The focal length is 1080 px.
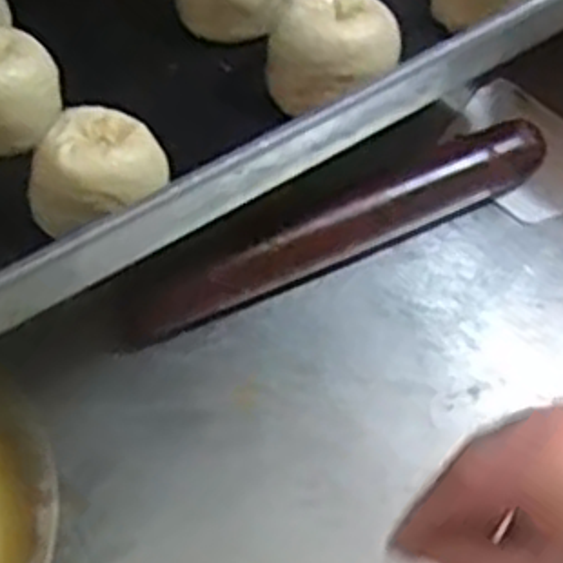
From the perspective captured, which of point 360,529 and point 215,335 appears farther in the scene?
point 215,335

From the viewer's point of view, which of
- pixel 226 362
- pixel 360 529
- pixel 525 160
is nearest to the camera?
pixel 360 529

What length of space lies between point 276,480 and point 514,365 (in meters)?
0.147

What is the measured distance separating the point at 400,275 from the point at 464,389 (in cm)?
8.8

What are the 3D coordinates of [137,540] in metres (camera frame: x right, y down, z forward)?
(-0.071, 0.128, 0.522)

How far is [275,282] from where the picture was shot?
624 millimetres

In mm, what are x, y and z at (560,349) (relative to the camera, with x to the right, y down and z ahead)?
(151, 38, 597)

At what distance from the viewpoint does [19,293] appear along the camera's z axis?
18.56 inches

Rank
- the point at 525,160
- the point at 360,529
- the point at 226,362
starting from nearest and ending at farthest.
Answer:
the point at 360,529 < the point at 226,362 < the point at 525,160

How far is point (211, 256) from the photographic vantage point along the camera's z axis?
62.8 centimetres

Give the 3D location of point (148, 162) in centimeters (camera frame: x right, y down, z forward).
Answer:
(-6.2, -5.4, 49.8)

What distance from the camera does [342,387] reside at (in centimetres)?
58.0

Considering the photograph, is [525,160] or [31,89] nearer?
[31,89]

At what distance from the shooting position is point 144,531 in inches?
20.63

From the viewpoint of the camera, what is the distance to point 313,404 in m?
0.572

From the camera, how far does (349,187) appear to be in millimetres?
650

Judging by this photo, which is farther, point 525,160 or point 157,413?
point 525,160

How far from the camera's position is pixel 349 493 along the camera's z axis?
535mm

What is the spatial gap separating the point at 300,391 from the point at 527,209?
0.637 feet

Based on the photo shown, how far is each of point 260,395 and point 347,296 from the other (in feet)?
0.285

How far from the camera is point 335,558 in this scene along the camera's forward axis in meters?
0.511

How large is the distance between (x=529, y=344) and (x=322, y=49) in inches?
7.67

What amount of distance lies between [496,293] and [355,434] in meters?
0.127
